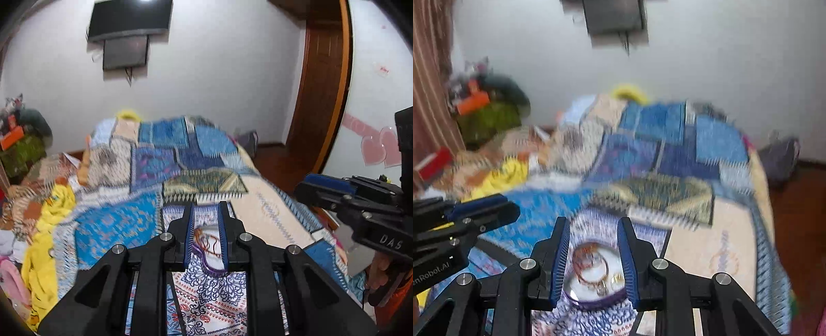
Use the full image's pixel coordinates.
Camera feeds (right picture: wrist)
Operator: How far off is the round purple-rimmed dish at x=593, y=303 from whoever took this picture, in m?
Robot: 0.227 metres
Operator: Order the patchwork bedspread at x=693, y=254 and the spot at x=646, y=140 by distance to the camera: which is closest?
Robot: the patchwork bedspread at x=693, y=254
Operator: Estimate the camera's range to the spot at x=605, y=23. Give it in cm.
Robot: 119.3 centimetres
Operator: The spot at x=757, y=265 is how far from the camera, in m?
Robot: 0.273 metres
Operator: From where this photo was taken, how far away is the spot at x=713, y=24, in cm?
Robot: 108.3 centimetres
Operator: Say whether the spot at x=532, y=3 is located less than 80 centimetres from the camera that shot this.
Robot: nope
